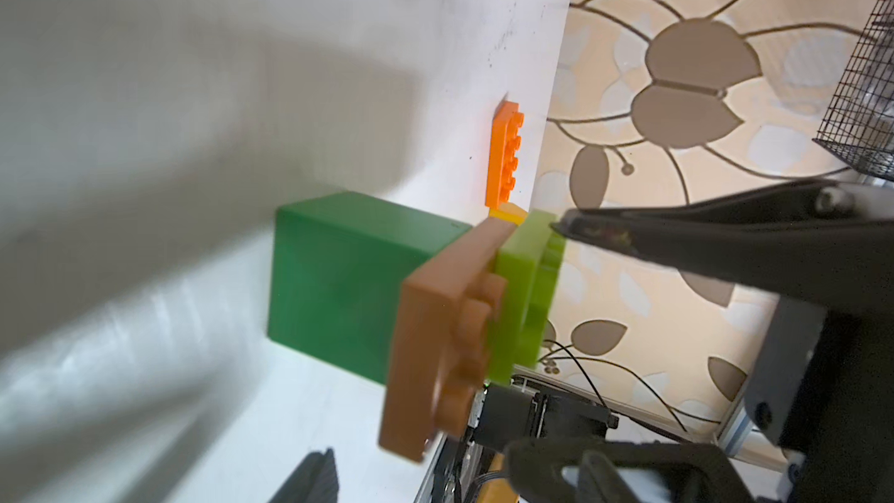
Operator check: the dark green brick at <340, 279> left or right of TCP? left
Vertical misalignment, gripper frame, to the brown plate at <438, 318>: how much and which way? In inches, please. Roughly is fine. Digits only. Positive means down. -2
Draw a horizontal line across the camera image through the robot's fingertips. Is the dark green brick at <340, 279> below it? no
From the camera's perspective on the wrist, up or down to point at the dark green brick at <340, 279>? up
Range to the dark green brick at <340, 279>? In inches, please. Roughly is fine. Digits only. 4
